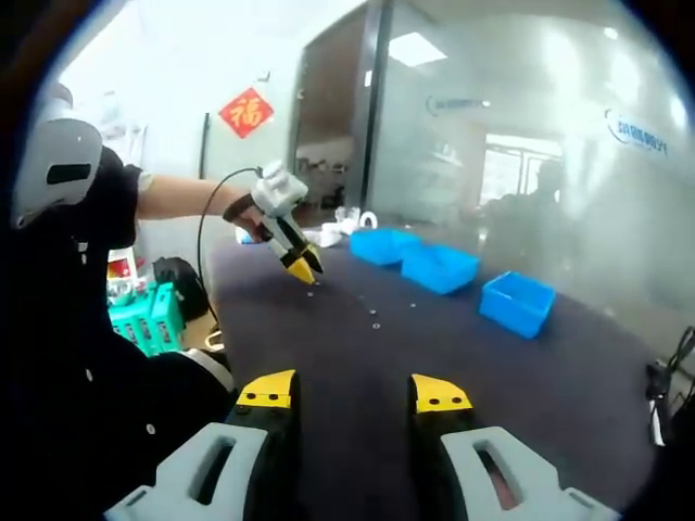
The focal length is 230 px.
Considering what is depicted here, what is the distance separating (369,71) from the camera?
79.7 cm

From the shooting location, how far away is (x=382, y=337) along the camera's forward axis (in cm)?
28.4

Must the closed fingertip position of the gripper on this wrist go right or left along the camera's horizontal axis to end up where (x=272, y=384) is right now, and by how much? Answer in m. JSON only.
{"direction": "left", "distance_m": 0.048}

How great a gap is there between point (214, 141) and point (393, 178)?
1.389m

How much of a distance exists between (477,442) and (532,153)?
715 millimetres

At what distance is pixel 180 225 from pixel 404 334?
71.62 inches

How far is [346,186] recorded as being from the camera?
1.066 m

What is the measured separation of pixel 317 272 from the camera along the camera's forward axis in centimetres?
45.5

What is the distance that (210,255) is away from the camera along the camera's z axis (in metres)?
0.498

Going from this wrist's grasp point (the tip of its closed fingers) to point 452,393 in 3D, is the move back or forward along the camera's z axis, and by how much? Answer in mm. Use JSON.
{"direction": "back", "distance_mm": 49}

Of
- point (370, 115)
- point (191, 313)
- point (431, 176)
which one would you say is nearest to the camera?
point (431, 176)

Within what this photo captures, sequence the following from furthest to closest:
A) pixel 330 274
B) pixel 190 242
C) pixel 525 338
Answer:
pixel 190 242, pixel 330 274, pixel 525 338

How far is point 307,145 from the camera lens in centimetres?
151.4

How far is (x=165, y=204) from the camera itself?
259 millimetres

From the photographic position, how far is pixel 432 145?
2.362 feet

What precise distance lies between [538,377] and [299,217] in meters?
1.784

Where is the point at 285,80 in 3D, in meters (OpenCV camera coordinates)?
(-0.595, -1.500, 1.316)

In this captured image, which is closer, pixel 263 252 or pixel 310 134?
pixel 263 252

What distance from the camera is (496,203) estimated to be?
59.0cm

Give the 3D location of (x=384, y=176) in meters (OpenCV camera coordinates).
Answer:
(0.111, -0.398, 0.941)

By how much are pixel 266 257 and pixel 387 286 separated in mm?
291

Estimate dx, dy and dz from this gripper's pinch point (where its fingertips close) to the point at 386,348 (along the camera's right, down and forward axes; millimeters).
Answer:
(20, 41, 134)

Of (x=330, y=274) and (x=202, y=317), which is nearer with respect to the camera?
(x=330, y=274)

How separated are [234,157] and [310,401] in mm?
1791

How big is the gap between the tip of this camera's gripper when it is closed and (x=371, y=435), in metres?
0.085

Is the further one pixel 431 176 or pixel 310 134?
pixel 310 134

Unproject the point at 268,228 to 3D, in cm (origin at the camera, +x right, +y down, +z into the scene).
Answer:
(-14.0, -6.1, 33.3)
